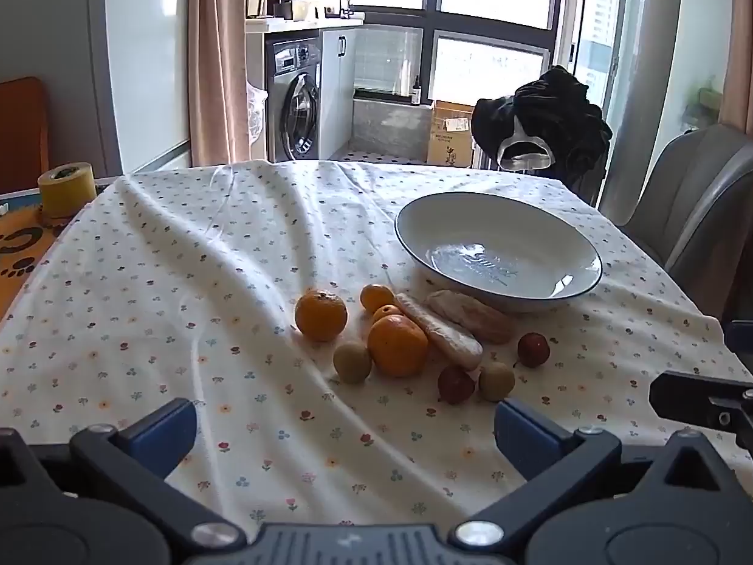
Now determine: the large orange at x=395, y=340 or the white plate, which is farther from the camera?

The white plate.

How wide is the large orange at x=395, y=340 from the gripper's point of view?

41 millimetres.

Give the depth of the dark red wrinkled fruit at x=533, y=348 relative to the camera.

320 millimetres.

